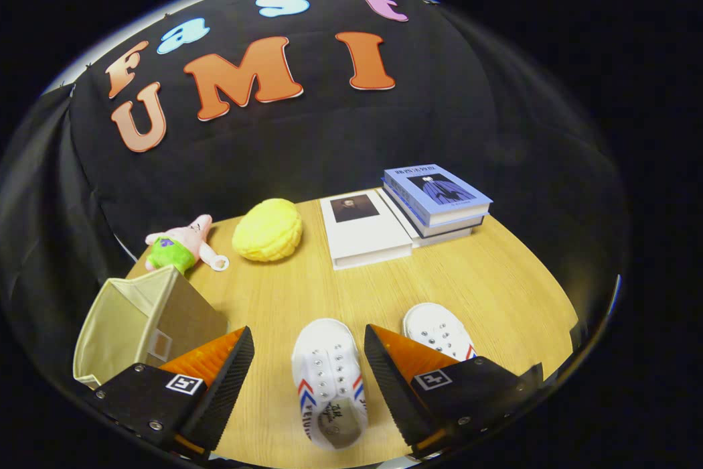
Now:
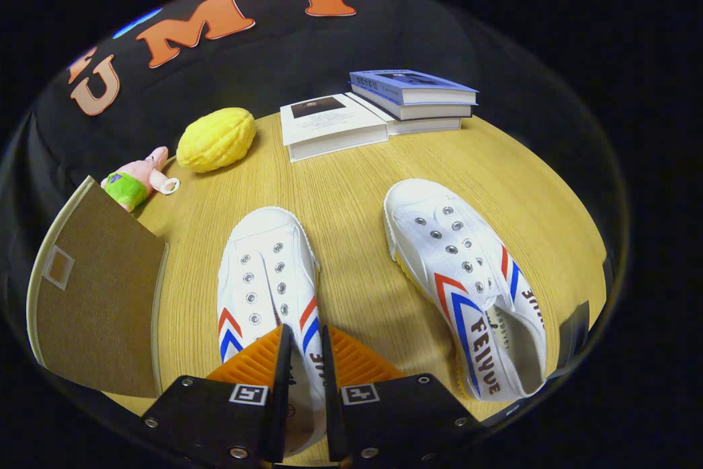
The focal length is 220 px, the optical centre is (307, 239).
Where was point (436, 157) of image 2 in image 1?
[445, 272]
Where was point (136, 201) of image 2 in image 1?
[185, 268]
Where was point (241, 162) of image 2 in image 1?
[289, 258]
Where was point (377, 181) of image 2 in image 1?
[399, 296]
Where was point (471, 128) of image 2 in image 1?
[479, 232]
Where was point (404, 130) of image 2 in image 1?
[424, 243]
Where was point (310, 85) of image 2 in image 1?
[347, 172]
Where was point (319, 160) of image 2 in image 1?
[356, 270]
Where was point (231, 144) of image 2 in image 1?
[286, 245]
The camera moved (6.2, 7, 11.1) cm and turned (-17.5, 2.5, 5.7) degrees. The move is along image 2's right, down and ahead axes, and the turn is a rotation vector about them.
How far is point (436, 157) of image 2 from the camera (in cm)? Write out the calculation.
Match in image 1: (445, 272)
Lens distortion: too large to triangulate
Depth ≈ 25.5 cm
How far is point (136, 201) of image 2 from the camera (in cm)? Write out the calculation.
Match in image 1: (185, 268)
Lens distortion: too large to triangulate
Depth ≈ 39.0 cm
